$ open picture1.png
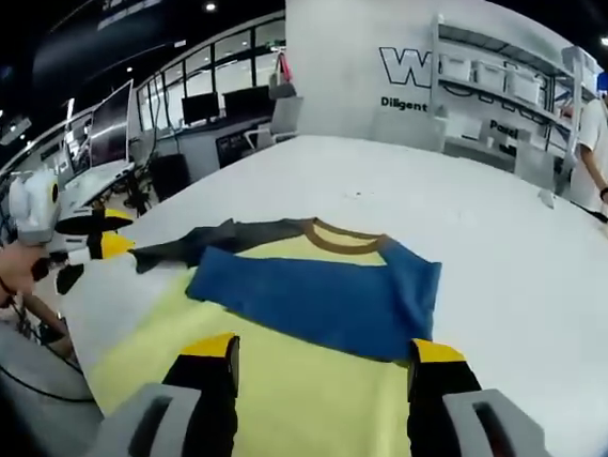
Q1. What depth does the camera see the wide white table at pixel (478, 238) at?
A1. about 33.1 cm

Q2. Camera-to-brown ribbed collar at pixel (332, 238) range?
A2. about 35.2 cm

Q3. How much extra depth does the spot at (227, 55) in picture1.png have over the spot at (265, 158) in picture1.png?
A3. about 231.3 cm

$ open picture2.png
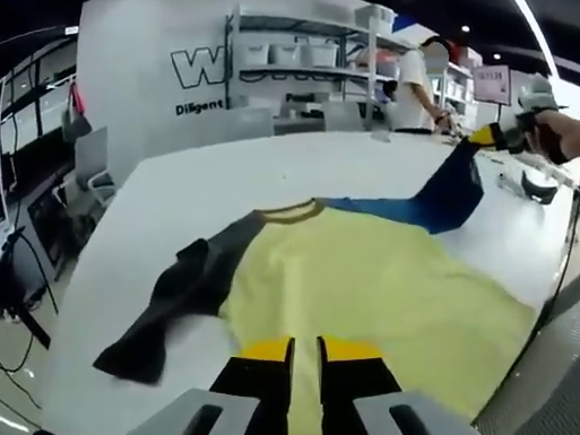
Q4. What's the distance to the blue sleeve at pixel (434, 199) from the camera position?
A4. about 39.4 cm

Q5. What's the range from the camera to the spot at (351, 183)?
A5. about 56.9 cm

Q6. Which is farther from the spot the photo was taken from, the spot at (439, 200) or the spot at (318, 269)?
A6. the spot at (439, 200)

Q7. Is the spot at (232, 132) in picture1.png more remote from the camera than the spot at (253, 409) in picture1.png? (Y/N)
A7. Y

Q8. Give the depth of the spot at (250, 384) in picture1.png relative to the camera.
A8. about 17.1 cm

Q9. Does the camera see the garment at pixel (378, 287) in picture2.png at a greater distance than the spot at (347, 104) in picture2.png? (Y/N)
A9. N

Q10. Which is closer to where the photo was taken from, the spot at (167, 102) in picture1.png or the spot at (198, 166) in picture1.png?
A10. the spot at (198, 166) in picture1.png

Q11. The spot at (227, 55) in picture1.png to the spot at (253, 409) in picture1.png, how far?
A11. about 467.7 cm

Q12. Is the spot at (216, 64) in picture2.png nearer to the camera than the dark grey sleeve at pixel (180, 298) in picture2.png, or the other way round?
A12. the dark grey sleeve at pixel (180, 298) in picture2.png

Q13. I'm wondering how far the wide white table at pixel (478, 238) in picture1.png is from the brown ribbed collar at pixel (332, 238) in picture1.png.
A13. about 28.1 cm

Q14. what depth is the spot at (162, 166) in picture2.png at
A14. about 80.1 cm

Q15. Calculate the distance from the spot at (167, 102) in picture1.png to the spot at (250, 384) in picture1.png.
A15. about 614.2 cm

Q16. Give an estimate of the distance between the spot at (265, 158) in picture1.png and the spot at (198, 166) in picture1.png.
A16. about 173.4 cm

